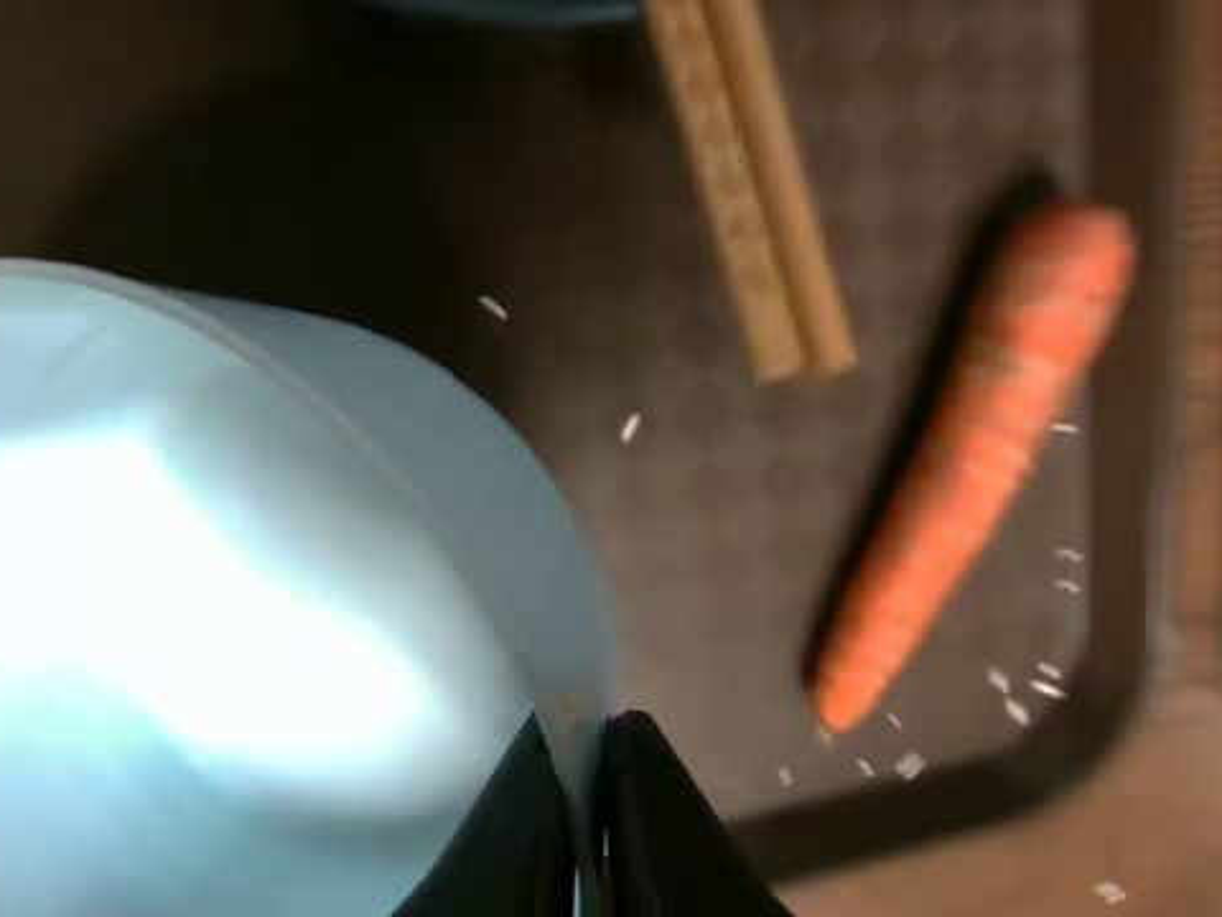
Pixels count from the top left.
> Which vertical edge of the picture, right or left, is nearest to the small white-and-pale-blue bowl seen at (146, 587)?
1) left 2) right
1)
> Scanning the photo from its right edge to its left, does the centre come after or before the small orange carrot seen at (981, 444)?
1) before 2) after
2)
